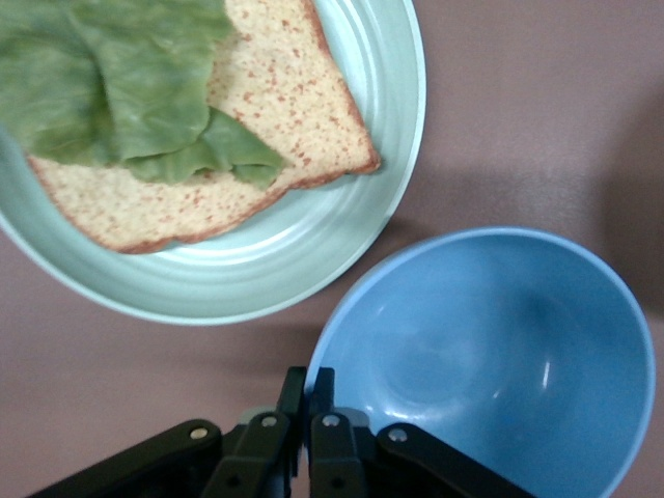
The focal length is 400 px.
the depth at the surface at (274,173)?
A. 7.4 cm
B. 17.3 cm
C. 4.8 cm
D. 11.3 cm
B
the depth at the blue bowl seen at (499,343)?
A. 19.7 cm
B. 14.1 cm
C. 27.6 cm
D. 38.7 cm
A
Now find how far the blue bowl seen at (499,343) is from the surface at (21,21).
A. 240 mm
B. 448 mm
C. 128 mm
A
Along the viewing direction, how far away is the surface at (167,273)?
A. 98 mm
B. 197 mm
B
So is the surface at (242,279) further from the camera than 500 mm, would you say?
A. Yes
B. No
B
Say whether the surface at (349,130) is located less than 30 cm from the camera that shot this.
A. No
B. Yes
B
